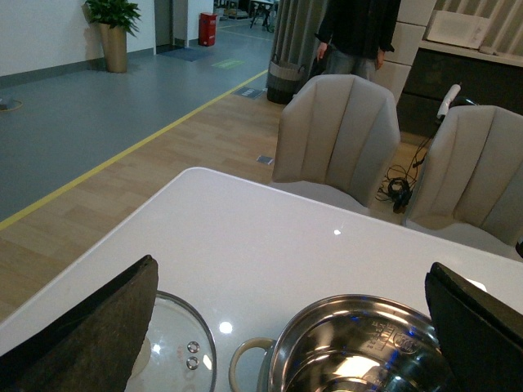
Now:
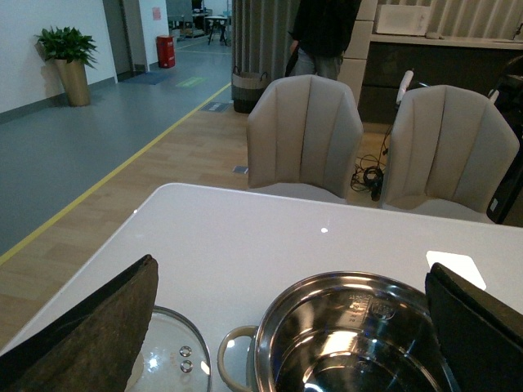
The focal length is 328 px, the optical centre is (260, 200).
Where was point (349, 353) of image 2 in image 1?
[365, 381]
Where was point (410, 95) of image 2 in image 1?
[456, 112]
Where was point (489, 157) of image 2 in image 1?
out of view
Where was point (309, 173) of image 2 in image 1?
[335, 176]
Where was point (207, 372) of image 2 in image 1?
[211, 370]
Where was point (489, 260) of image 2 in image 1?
[520, 303]
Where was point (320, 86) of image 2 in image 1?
[363, 88]
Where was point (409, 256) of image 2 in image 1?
hidden
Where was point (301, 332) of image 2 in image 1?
[317, 348]
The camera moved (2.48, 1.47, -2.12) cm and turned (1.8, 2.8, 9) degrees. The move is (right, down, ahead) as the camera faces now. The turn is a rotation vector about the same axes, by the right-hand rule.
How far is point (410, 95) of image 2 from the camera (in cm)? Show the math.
In image 1: (456, 112)
Lens distortion: small
With the camera's turn undone = (456, 112) rotated by (-1.8, -2.8, -9) degrees = (419, 98)
Shift in x = 419 − 410 = 9 px, too small to triangulate
Depth by eye ≈ 124.2 cm
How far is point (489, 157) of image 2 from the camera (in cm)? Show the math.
In image 1: out of view, so can't triangulate
Depth by eye ≈ 122.8 cm
